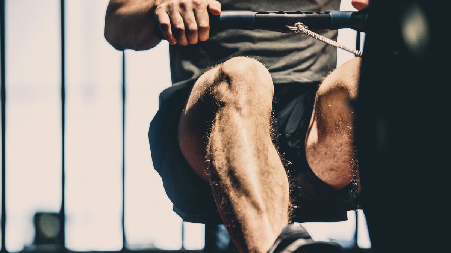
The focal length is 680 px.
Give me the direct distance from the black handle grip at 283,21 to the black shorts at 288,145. about 0.31 metres
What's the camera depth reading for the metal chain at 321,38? about 1.28 metres
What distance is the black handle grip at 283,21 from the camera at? about 1.31 metres
